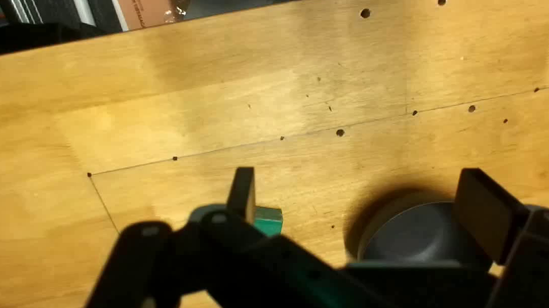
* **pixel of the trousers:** not visible
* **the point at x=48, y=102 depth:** 0.437 m
